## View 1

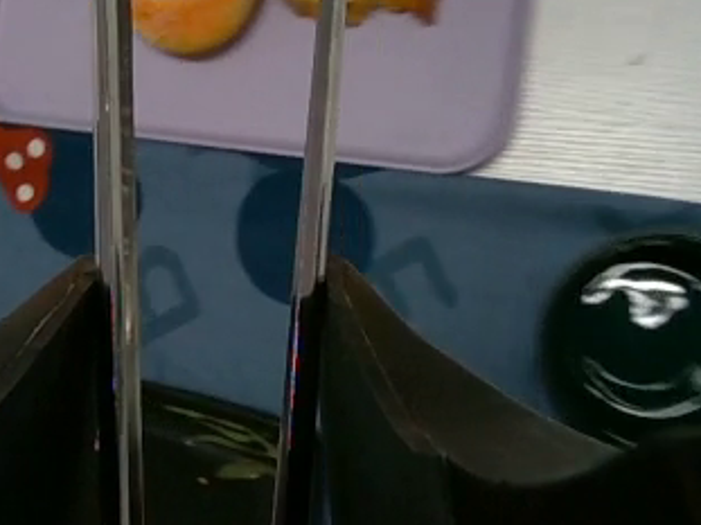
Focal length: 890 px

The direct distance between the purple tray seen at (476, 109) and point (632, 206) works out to 8 cm.
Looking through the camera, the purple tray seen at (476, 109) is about 42 cm away.
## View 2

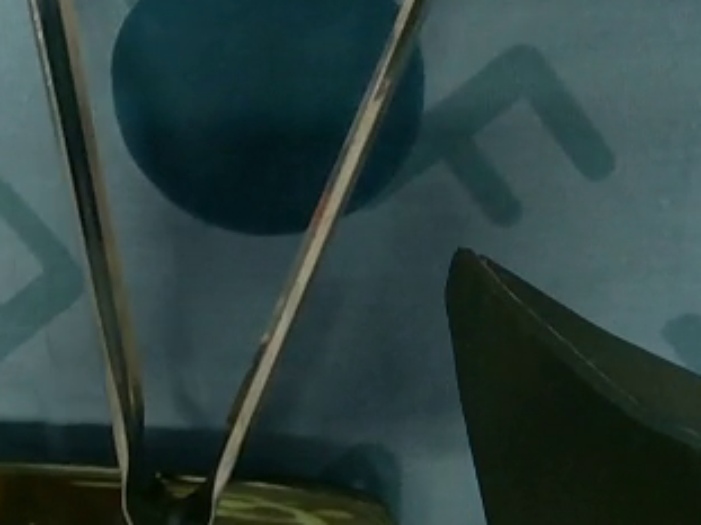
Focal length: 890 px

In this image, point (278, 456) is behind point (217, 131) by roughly 3 cm.
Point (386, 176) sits 21 cm from the camera.
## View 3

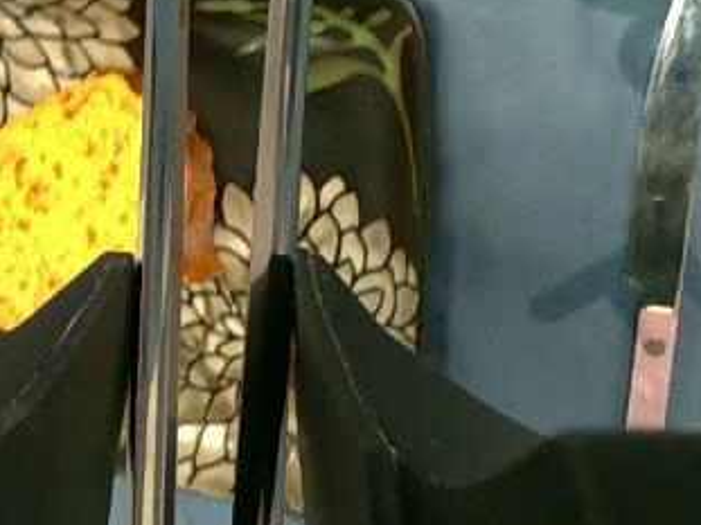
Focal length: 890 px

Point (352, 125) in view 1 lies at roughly 44 cm from the camera.
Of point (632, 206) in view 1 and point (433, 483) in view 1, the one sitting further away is point (632, 206) in view 1.
